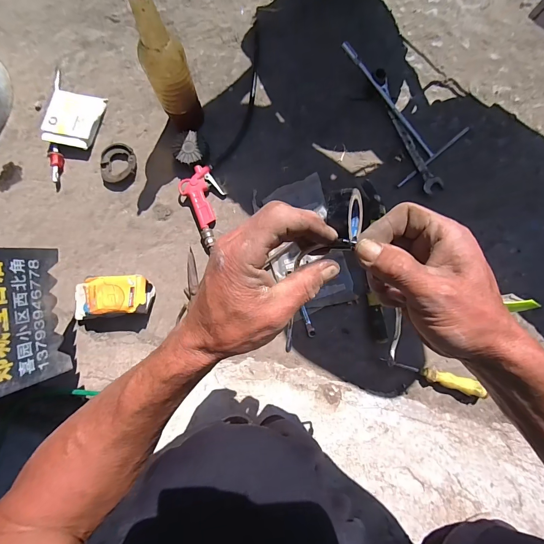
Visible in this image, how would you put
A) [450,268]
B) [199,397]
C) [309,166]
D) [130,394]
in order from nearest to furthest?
[450,268]
[130,394]
[199,397]
[309,166]

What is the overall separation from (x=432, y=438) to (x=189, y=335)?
0.538 meters

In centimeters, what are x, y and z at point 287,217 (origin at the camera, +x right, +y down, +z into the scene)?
(1.0, -3.6, 20.6)

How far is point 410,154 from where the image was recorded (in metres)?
0.628

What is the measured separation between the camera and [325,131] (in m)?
0.660

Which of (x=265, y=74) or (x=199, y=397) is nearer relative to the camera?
(x=199, y=397)

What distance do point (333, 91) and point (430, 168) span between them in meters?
0.261

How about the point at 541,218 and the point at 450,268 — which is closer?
the point at 450,268

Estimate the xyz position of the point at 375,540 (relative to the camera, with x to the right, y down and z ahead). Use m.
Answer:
(0.166, 0.432, 0.500)

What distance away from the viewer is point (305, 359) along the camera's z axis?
0.609m

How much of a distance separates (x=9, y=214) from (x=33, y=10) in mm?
526

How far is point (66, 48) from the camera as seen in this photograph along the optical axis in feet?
2.439

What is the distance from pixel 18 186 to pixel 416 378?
94.5cm

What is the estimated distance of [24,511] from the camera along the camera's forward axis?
244 mm

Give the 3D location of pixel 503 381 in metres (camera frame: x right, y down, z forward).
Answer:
(0.160, 0.076, 0.215)

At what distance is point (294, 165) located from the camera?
2.173 ft

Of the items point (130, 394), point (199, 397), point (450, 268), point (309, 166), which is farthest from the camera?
point (309, 166)

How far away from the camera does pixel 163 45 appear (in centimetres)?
49.7

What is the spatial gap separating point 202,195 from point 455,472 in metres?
0.690

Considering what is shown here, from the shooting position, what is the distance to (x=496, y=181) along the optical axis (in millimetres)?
611

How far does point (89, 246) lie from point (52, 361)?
0.262 m

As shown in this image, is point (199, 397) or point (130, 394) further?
point (199, 397)

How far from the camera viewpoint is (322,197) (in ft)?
2.083
